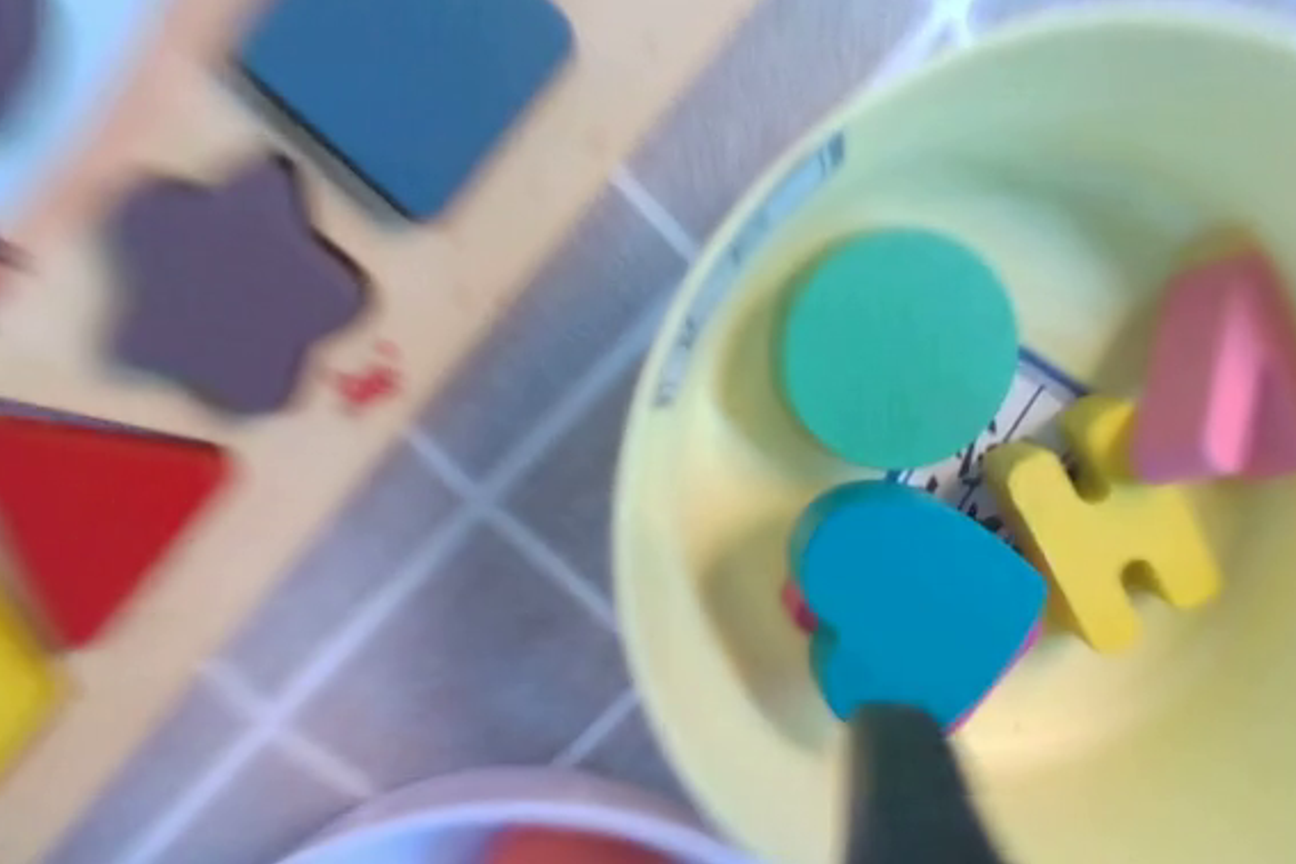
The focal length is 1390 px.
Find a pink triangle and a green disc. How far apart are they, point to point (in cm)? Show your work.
Pink triangle: at (1228, 376), depth ≈ 19.6 cm
Green disc: at (897, 350), depth ≈ 19.8 cm
Difference across the image ≈ 4.6 cm
Depth difference = 19.8 − 19.6 = 0.2 cm
Distance = √(difference across the image² + depth difference²) = √(4.6² + 0.2²) = 4.6 cm
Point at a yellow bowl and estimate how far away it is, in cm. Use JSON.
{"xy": [709, 618], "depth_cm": 21.7}
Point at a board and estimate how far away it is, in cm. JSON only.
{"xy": [506, 254], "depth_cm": 20.6}
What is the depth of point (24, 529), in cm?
20.3
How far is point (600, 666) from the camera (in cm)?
22.3
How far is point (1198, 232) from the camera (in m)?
0.199
